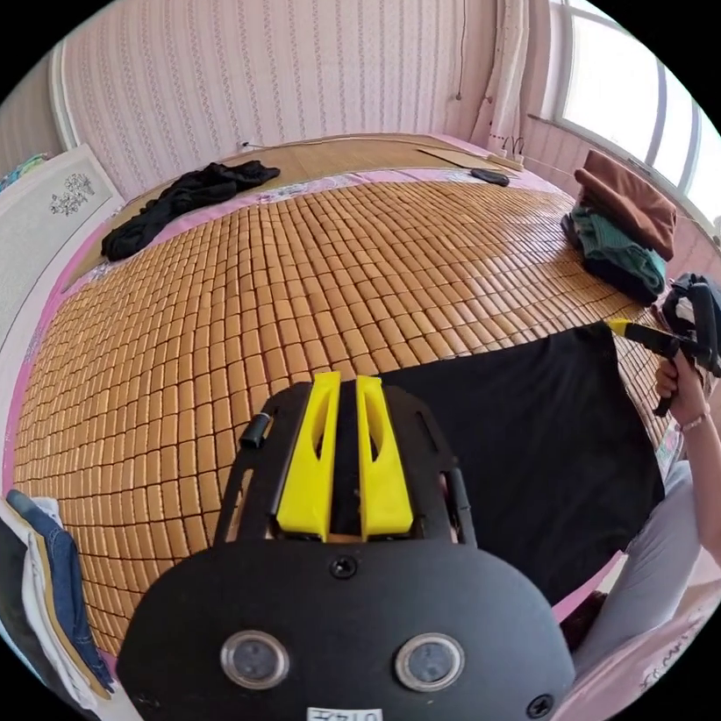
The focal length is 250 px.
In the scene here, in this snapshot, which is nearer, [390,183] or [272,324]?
[272,324]

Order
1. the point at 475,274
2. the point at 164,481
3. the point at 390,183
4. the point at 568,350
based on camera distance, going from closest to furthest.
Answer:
the point at 164,481, the point at 568,350, the point at 475,274, the point at 390,183

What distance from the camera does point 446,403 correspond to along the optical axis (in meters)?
0.276

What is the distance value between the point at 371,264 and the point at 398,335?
0.169 m

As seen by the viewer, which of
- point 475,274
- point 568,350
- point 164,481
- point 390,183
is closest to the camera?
point 164,481

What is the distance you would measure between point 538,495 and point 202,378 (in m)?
0.450

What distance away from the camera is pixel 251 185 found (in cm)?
71.2

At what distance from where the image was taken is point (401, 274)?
1.371 ft

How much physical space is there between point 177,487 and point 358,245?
1.642 feet

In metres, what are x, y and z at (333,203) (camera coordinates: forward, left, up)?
(0.590, 0.070, 0.426)

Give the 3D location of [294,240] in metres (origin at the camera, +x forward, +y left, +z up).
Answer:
(0.486, 0.141, 0.259)

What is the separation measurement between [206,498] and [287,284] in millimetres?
339

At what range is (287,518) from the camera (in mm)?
58

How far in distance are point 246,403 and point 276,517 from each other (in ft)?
0.820

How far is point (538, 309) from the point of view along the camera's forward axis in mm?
386

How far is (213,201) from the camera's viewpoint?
0.659 m

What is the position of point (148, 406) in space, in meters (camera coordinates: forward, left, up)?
(0.276, 0.311, -0.064)

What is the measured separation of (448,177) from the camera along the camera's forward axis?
2.527 feet

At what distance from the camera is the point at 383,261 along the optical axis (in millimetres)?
437

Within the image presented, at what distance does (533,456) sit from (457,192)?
80.4cm

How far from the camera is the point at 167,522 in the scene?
0.191 m

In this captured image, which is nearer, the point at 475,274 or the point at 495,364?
the point at 495,364

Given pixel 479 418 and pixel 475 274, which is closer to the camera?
pixel 479 418
